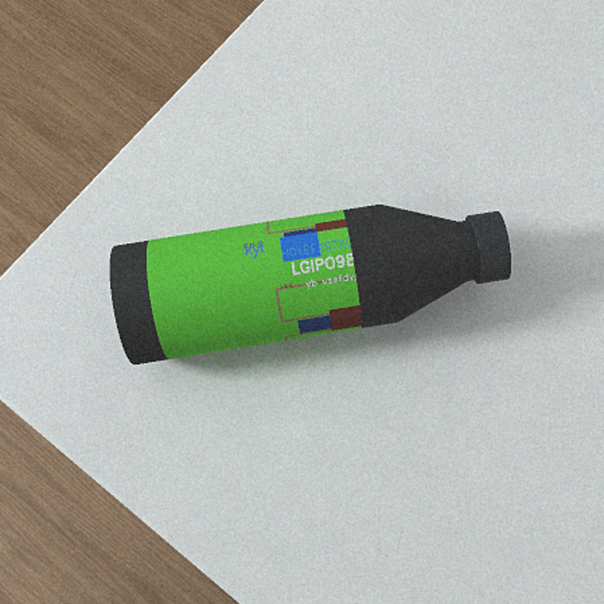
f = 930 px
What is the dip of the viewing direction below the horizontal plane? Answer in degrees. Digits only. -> 71
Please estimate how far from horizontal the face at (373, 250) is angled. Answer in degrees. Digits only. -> 7
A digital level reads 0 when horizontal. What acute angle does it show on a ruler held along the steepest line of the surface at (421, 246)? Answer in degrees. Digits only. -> 23
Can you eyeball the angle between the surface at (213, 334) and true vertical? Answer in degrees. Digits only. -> 27
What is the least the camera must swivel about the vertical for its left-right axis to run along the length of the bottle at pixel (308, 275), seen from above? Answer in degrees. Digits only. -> 8
